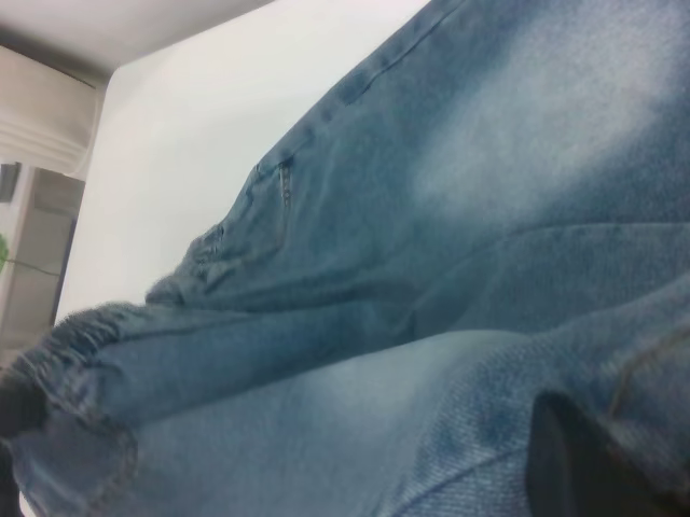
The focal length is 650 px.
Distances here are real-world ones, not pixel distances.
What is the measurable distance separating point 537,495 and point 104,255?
0.761 metres

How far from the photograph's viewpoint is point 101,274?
0.795 metres

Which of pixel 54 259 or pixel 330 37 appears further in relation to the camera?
pixel 54 259

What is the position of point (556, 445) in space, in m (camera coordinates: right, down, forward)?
(0.034, 0.029, 0.105)

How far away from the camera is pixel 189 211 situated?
2.212 feet

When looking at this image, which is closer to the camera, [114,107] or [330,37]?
[330,37]

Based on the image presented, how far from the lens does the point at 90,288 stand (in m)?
0.814

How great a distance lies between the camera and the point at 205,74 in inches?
28.08

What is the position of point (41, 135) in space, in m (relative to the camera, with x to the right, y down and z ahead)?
(-0.413, -0.180, 0.917)

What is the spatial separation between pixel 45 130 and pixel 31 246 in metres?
0.715

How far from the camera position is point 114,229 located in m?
0.797

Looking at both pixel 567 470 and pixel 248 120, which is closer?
pixel 567 470

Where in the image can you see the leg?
[454,408]

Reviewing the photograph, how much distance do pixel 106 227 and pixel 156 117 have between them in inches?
6.02

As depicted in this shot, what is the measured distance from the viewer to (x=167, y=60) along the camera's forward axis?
793mm

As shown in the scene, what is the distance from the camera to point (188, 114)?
722 mm

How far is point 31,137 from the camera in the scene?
3.001 ft

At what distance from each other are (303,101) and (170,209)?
21.6 cm
